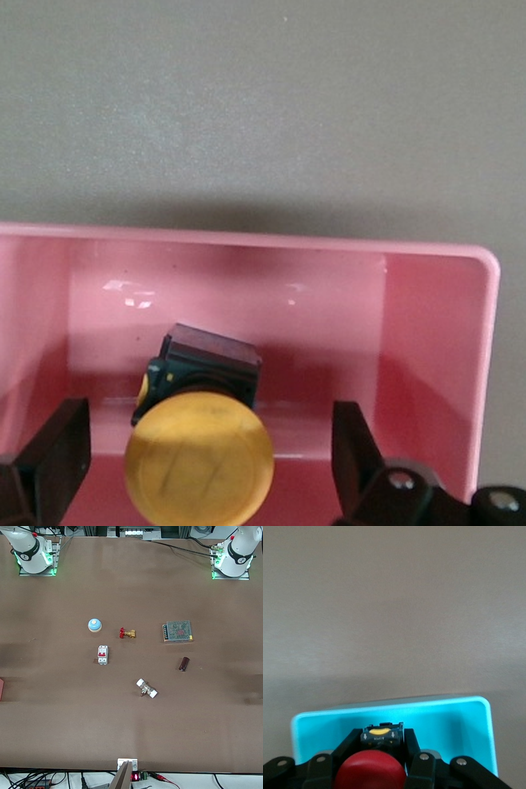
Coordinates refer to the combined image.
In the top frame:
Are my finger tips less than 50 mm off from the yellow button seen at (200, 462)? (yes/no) yes
